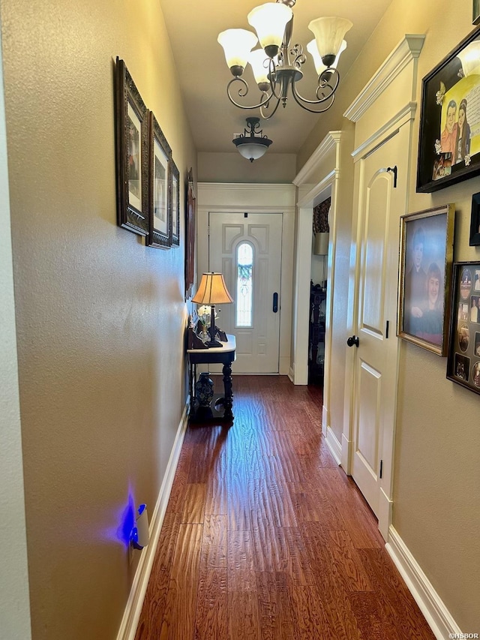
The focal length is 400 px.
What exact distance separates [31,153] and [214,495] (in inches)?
87.5

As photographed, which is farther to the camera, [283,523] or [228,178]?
[228,178]

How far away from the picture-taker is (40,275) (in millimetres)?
751

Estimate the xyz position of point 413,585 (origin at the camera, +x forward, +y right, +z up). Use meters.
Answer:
(1.71, 0.74, -1.13)

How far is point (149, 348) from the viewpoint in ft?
6.06

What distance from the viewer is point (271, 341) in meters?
5.20

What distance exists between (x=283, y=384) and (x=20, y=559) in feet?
13.8

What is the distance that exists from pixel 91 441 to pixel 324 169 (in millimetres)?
3076

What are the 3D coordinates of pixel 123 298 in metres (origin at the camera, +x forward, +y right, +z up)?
(1.36, -0.39, 0.07)

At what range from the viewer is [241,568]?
185 centimetres

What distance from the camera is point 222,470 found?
275 cm

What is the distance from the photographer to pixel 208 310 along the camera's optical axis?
368 centimetres

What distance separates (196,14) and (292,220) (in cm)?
298

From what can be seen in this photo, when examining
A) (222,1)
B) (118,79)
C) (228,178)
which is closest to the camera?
(118,79)

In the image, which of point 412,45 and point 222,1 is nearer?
point 412,45

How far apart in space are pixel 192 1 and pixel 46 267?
2006 millimetres

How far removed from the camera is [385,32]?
6.97 feet

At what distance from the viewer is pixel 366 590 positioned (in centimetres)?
173

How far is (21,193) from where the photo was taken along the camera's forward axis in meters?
0.67

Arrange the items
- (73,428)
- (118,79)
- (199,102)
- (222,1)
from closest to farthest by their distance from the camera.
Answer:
1. (73,428)
2. (118,79)
3. (222,1)
4. (199,102)

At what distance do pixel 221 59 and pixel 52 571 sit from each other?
289cm

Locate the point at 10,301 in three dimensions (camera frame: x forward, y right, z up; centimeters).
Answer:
(65, -37, 3)

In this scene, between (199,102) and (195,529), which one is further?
(199,102)
